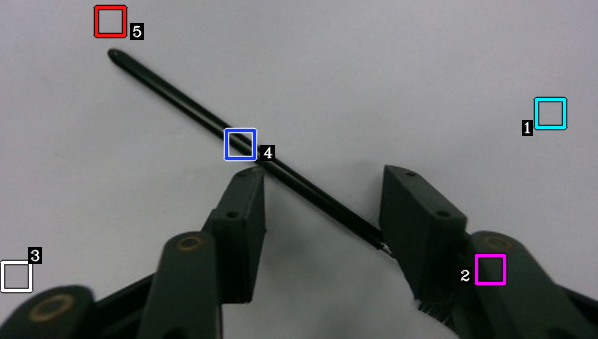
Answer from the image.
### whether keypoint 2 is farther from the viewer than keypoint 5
No

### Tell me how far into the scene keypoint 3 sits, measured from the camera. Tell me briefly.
Depth: 4.3 inches.

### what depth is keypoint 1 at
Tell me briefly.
Close to 4.3 inches.

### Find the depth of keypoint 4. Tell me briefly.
Estimated at 4.2 inches.

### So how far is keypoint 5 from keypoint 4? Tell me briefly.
Around 2.6 inches, point to point.

